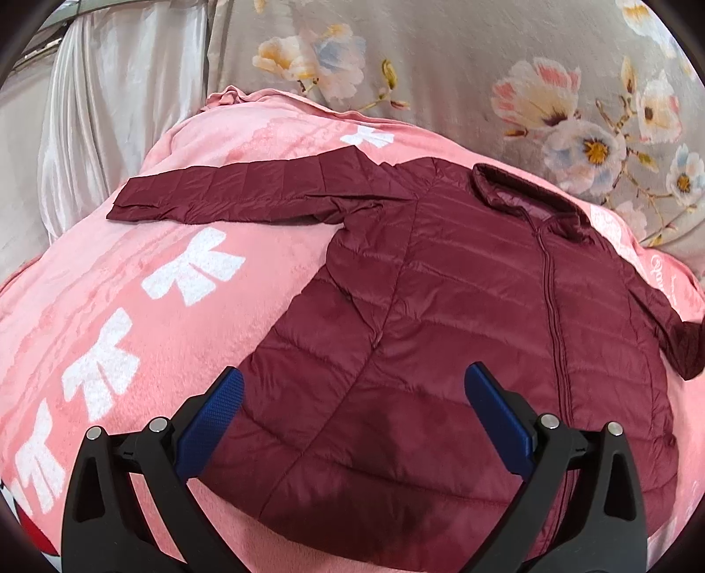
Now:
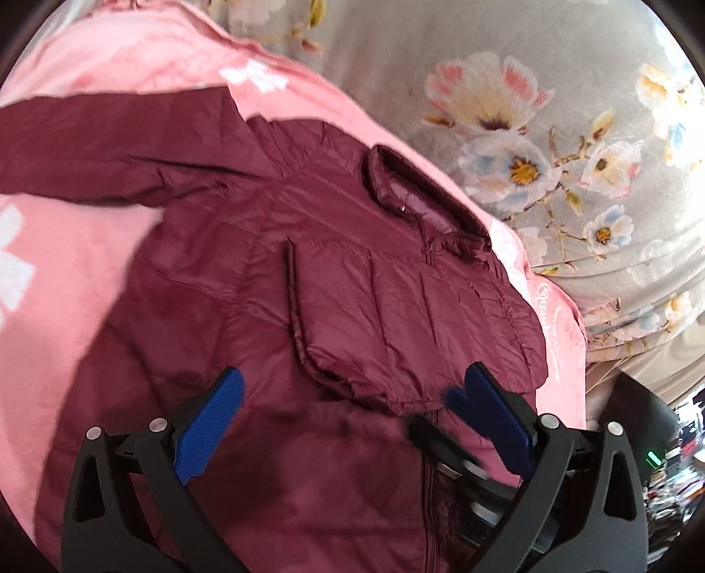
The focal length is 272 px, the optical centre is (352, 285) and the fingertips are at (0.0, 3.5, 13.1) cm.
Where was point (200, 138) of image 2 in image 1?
[352, 180]
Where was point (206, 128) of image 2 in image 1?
[353, 173]
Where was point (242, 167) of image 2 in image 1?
[387, 194]
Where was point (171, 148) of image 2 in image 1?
[334, 188]
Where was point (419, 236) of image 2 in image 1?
[528, 225]
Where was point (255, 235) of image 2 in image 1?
[409, 231]
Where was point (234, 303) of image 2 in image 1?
[404, 266]
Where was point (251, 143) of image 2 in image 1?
[388, 179]
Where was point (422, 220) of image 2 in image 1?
[529, 215]
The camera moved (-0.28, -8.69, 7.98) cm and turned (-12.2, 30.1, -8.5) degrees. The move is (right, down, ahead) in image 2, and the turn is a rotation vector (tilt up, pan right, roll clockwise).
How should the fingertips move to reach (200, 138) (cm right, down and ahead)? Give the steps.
Same point in image 1: (352, 180)
Lens distortion: too large to triangulate
Depth by eye ≈ 19.0 cm
Right of the camera ≈ -13.7 cm
Down from the camera ≈ -13.3 cm
Offset = (right, down, depth) - fingertips = (-13.7, -13.3, 19.0) - (0.0, 3.5, 13.1) = (-13.7, -16.8, 5.9) cm
Would the fingertips close on that exact spot? no
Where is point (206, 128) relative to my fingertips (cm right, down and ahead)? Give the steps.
Same point in image 1: (353, 173)
Lens distortion: too large to triangulate
Depth by eye ≈ 19.6 cm
Right of the camera ≈ -13.7 cm
Down from the camera ≈ -14.8 cm
Offset = (right, down, depth) - fingertips = (-13.7, -14.8, 19.6) - (0.0, 3.5, 13.1) = (-13.7, -18.3, 6.5) cm
Would the fingertips close on that exact spot? no
